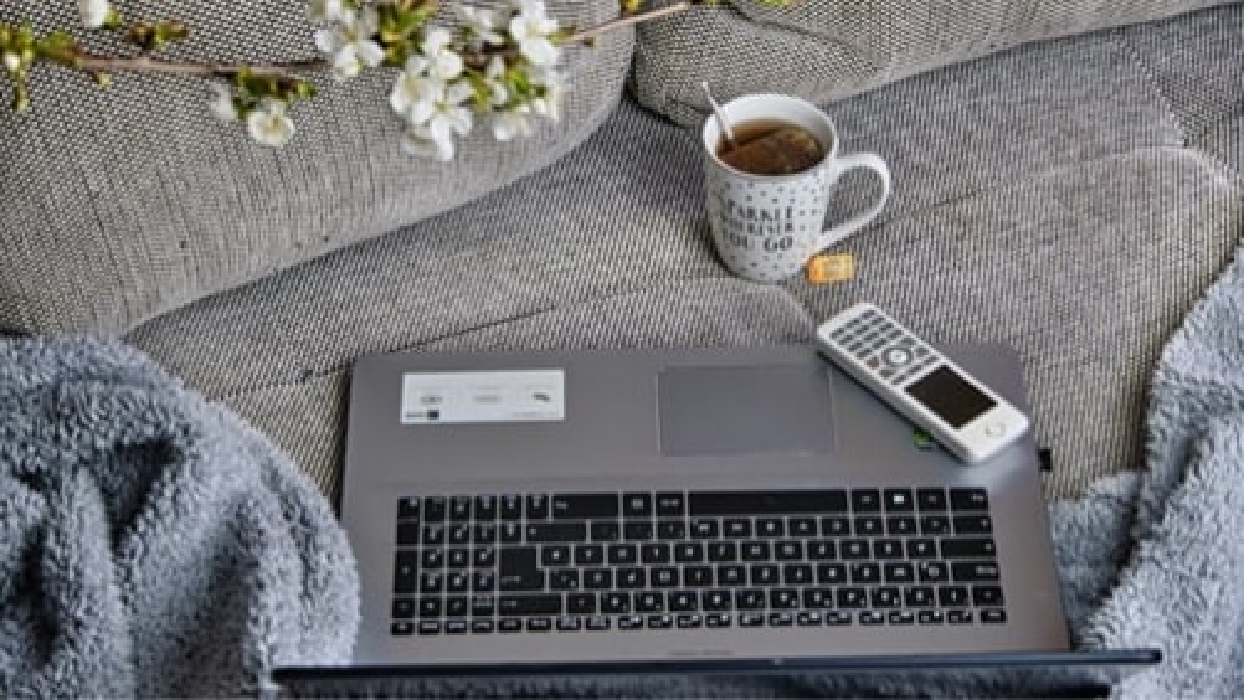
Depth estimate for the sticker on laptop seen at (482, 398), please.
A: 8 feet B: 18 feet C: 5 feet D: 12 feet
C

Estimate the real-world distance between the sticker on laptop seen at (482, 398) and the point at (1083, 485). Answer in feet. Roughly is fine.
1 foot

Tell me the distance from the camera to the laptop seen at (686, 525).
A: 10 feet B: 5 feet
B

